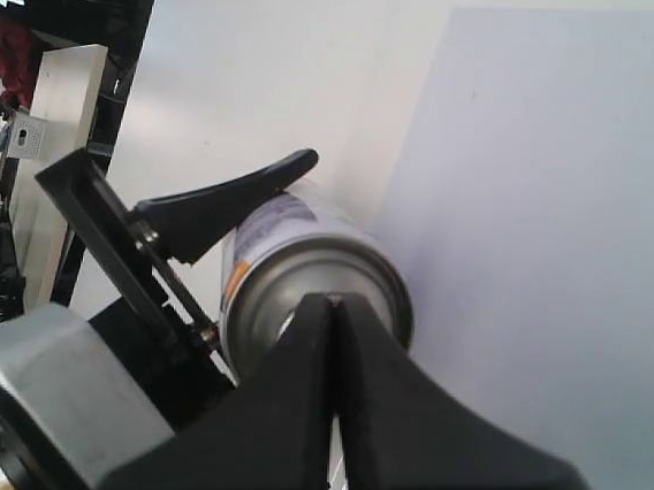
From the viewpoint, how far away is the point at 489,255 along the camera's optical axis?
243mm

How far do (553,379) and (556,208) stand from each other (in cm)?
6.4

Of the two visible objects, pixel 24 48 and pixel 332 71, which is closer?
pixel 332 71

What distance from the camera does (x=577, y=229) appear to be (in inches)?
8.35

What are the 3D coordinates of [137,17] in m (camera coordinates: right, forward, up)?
(-1.150, 3.391, 1.381)

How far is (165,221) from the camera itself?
202 mm

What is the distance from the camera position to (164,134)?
2.093ft

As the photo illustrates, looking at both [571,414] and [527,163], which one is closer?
[571,414]

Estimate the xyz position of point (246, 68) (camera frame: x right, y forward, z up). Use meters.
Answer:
(-0.069, 0.483, 0.153)

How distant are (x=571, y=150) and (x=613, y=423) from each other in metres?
0.099

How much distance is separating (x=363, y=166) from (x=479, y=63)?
90mm

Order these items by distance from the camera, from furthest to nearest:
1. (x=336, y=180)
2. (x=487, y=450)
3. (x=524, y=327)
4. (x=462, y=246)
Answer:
(x=336, y=180) → (x=462, y=246) → (x=524, y=327) → (x=487, y=450)

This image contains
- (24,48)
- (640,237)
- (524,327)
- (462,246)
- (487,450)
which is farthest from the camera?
(24,48)

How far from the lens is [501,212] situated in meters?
0.241

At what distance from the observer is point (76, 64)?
143.0 centimetres

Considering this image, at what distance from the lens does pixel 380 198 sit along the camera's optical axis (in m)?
0.309

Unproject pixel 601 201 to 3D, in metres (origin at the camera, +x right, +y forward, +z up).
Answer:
(0.099, 0.206, 0.016)

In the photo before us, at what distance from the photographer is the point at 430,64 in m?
0.291

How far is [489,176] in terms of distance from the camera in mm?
249

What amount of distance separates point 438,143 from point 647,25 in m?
0.102

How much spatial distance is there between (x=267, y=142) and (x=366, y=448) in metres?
0.381

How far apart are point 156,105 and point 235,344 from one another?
601mm

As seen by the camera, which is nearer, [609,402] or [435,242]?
[609,402]
